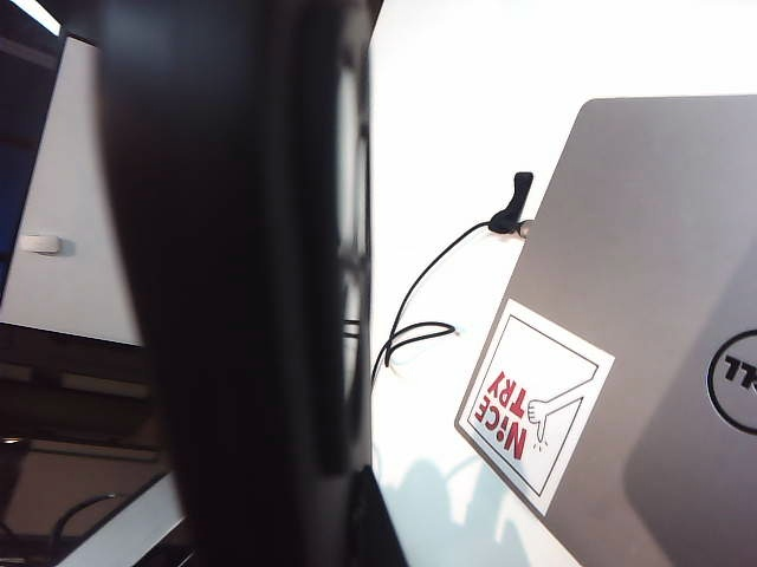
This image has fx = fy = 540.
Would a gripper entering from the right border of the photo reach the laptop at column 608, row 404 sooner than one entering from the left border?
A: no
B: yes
B
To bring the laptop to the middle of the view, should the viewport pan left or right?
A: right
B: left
A
